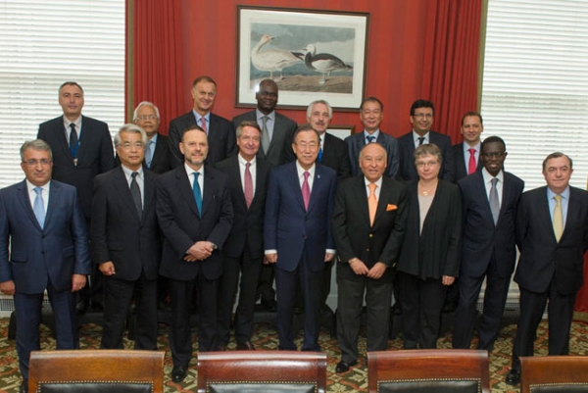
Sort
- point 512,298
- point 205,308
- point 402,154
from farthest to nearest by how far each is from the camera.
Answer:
point 512,298
point 402,154
point 205,308

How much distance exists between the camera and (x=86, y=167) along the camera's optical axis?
4.03 m

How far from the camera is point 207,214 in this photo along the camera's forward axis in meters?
3.40

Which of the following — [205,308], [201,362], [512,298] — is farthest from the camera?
[512,298]

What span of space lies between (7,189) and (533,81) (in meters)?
4.96

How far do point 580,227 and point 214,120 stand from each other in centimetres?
275

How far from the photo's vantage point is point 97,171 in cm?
411

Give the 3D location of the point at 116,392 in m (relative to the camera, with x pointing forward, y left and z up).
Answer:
(1.83, 0.62, -0.68)

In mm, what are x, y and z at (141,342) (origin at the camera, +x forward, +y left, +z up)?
(3611, 1050, -1006)

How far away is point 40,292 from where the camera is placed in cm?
318

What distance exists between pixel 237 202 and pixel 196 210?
1.25 ft

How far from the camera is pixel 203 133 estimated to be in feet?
11.1

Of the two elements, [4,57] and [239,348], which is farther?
[4,57]

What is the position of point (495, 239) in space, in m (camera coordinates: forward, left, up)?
(3.62, -1.39, -0.30)

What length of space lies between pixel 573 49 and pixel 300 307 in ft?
12.8

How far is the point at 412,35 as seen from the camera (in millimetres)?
5227

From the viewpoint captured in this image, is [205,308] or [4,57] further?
[4,57]

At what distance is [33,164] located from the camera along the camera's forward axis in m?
3.07

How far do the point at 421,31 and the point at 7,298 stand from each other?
4667mm

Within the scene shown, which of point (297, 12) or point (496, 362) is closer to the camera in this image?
point (496, 362)

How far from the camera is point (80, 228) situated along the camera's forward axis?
10.7 ft

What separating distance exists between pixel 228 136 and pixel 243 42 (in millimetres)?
1280

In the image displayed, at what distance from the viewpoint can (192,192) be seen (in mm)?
3387
